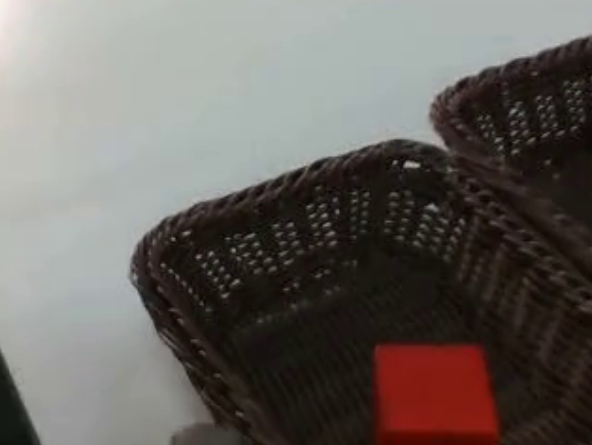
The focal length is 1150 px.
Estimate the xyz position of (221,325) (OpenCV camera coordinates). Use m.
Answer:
(-0.040, 0.055, 0.617)

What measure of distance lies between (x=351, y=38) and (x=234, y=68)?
9.2cm

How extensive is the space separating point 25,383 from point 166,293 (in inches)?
3.82

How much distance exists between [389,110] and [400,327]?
20.8 centimetres

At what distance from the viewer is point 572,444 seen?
1.841ft

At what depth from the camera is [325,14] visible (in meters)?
0.874

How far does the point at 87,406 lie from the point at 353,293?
0.515ft

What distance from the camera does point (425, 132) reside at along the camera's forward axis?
2.498 feet

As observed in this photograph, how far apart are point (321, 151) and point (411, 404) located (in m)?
0.269

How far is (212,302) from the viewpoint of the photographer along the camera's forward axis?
61.9 centimetres

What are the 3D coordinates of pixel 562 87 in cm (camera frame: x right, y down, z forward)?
(15.8, -8.1, 70.5)

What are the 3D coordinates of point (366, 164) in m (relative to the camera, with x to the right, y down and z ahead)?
(0.039, -0.032, 0.640)

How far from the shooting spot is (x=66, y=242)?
2.234ft

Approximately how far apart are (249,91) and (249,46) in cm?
5.9

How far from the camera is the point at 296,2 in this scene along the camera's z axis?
0.887m

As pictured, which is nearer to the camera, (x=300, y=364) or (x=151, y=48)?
(x=300, y=364)

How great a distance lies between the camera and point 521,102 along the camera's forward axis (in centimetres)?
69.4

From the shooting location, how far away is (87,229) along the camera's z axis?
69.1 centimetres

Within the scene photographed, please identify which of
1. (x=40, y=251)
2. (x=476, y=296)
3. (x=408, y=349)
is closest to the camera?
(x=408, y=349)

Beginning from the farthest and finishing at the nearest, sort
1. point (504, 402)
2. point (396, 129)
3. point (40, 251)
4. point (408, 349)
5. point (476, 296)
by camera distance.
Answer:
point (396, 129) > point (40, 251) > point (476, 296) > point (504, 402) > point (408, 349)

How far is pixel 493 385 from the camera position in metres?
0.587

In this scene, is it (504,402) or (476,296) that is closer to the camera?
(504,402)
